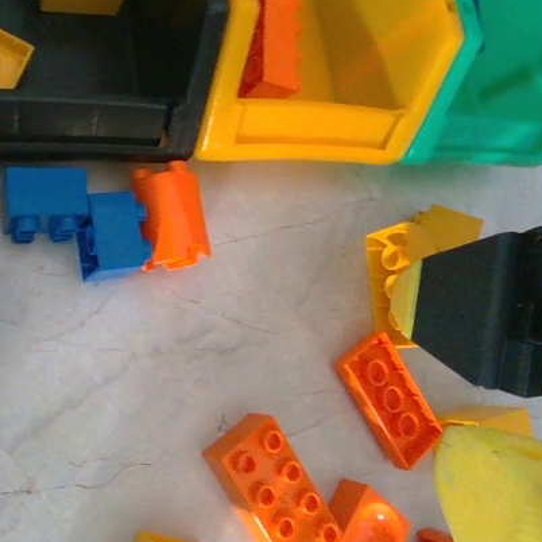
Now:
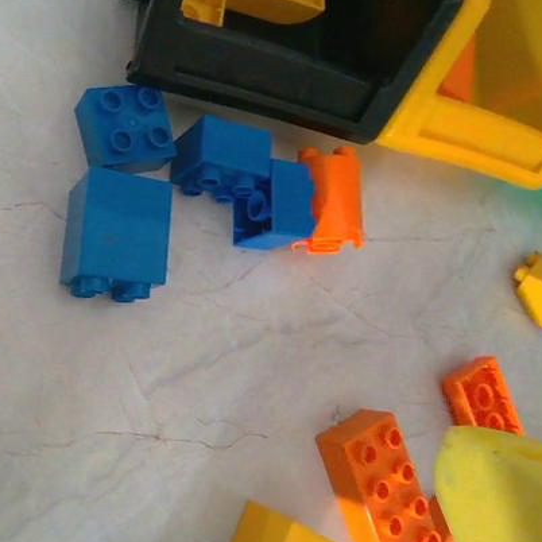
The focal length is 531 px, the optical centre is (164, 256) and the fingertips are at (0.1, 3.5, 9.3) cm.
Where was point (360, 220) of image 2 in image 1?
[205, 232]
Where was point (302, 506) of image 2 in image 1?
[198, 523]
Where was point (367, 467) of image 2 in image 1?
[247, 476]
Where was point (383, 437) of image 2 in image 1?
[262, 443]
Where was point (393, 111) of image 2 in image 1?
[198, 126]
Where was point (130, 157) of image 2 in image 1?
out of view
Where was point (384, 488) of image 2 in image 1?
[270, 493]
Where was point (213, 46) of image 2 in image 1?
out of view
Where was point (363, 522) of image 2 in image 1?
[256, 528]
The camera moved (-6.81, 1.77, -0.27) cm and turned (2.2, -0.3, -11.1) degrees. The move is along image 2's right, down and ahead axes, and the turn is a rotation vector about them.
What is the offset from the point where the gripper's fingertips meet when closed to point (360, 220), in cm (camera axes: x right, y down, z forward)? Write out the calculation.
Match in image 1: (205, 232)
Lens distortion: small
With the camera's turn undone = (205, 232) rotated by (-2.2, 0.3, 11.1) degrees = (210, 261)
Shift in x = 210 − 360 = -150 px
Pixels from centre = 210 − 164 = 46 px
Depth = (focal length × move right − pixels from centre × move ahead) / shift = (531 × (-6.81) − 46 × (-0.27)) / (-150) = (-3616.11 − (-12.42)) / (-150) = -3603.69 / (-150) = 24.0 cm
Right of the camera = (x − centre x) × depth / focal length = (360 − 164) × 24.0 / 531 = 8.9 cm
Down from the camera = (y − centre y) × depth / focal length = (220 − 256) × 24.0 / 531 = -1.6 cm
From the fingertips = (right, down, depth) − fingertips = (8.9, -1.6, 24.0) − (0.1, 3.5, 9.3) = (8.8, -5.1, 14.7) cm
Would the fingertips close on that exact spot? no
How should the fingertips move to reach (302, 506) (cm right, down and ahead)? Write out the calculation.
Match in image 1: (198, 523)
Lens distortion: small
With the camera's turn undone = (198, 523) rotated by (-2.2, 0.3, 11.1) degrees = (146, 551)
Shift in x = 146 − 302 = -156 px
Pixels from centre = 146 − 164 = -18 px
Depth = (focal length × move right − pixels from centre × move ahead) / shift = (531 × (-6.81) − (-18) × (-0.27)) / (-156) = (-3616.11 − 4.86) / (-156) = -3620.97 / (-156) = 23.2 cm
Right of the camera = (x − centre x) × depth / focal length = (302 − 164) × 23.2 / 531 = 6.0 cm
Down from the camera = (y − centre y) × depth / focal length = (506 − 256) × 23.2 / 531 = 10.9 cm
From the fingertips = (right, down, depth) − fingertips = (6.0, 10.9, 23.2) − (0.1, 3.5, 9.3) = (5.9, 7.4, 13.9) cm
Would the fingertips close on that exact spot? no
